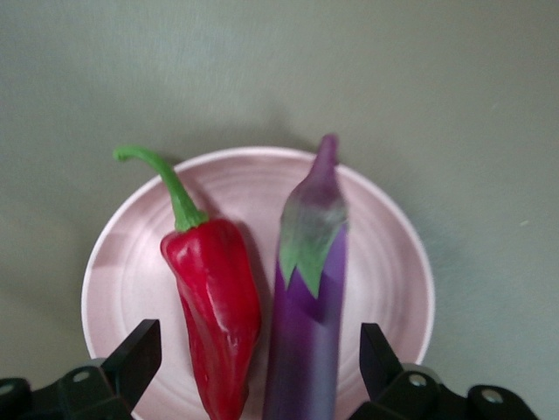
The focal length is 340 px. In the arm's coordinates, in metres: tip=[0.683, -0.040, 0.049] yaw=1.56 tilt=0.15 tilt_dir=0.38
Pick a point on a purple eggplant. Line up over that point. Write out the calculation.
Purple eggplant: pixel (301, 380)
Where the gripper would land: (260, 325)
Error right in the image ≈ 0.019 m
Error up in the image ≈ -0.016 m
Image right, in the arm's axes = (cos(yaw), sin(yaw)) = (cos(1.56), sin(1.56)) = (0.011, 1.000)
Image up, in the arm's axes = (-sin(yaw), cos(yaw)) = (-1.000, 0.011)
Move = error right * image right + error up * image up = 0.019 * (0.011, 1.000) + (-0.016) * (-1.000, 0.011) = (0.016, 0.019) m
Target = tip + move = (0.683, -0.040) + (0.016, 0.019) = (0.699, -0.021) m
Length of the move = sqrt(0.016^2 + 0.019^2) = 0.025 m
Already lined up (within 0.02 m)? 0.025 >= 0.02, so no
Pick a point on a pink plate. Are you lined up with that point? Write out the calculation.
Pink plate: pixel (243, 184)
Where the gripper would land: (260, 325)
Error right in the image ≈ -0.007 m
Error up in the image ≈ 0.071 m
Image right, in the arm's axes = (cos(yaw), sin(yaw)) = (cos(1.56), sin(1.56)) = (0.011, 1.000)
Image up, in the arm's axes = (-sin(yaw), cos(yaw)) = (-1.000, 0.011)
Move = error right * image right + error up * image up = -0.007 * (0.011, 1.000) + 0.071 * (-1.000, 0.011) = (-0.071, -0.006) m
Target = tip + move = (0.683, -0.040) + (-0.071, -0.006) = (0.612, -0.046) m
Length of the move = sqrt((-0.071)^2 + (-0.006)^2) = 0.071 m
Lined up (within 0.02 m)? 0.071 >= 0.02, so no
